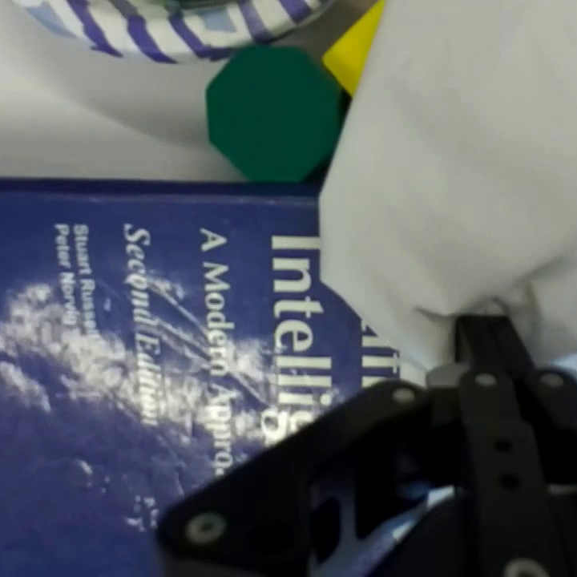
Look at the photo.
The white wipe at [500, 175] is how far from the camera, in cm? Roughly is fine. It's 15 centimeters away.
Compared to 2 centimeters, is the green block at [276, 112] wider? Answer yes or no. yes
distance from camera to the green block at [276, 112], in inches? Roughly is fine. 6 inches or so.
